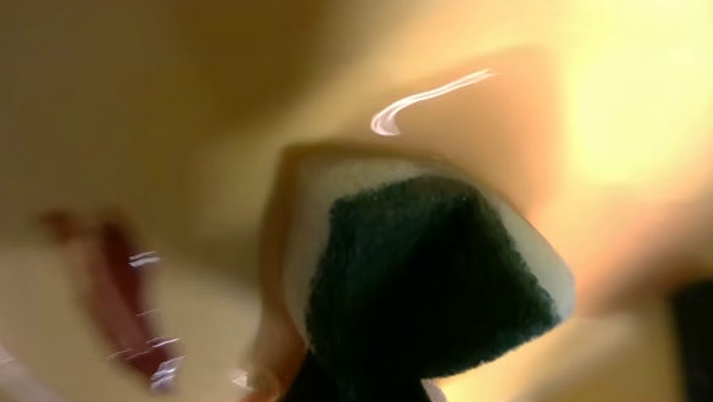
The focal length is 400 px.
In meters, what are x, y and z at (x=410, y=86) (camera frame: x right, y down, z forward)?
(0.009, -0.020, 0.069)

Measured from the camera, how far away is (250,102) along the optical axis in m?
0.07

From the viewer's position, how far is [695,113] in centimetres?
8.1

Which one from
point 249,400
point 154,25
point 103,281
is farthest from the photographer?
point 249,400

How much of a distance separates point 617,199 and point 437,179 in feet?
0.16

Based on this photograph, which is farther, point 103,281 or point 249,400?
point 249,400

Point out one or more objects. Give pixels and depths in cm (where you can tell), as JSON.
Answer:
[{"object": "sponge", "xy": [431, 279]}, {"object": "yellow-green plate", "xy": [144, 108], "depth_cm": 6.2}, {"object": "bright curved glint", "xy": [431, 102], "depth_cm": 7.1}]

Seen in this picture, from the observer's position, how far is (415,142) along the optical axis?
7.5 centimetres

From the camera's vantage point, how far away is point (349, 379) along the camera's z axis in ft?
0.23

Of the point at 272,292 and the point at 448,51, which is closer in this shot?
the point at 448,51

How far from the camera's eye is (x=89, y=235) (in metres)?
0.07

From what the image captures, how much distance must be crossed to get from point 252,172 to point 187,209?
0.046 ft

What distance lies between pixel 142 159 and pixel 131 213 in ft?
0.04

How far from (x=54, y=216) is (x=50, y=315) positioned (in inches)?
0.94

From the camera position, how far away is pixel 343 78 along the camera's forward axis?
0.216 ft

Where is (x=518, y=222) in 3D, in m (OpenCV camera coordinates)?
(0.036, 0.005, 0.089)

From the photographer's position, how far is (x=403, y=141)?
0.244 feet

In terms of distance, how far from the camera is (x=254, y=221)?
3.08 inches
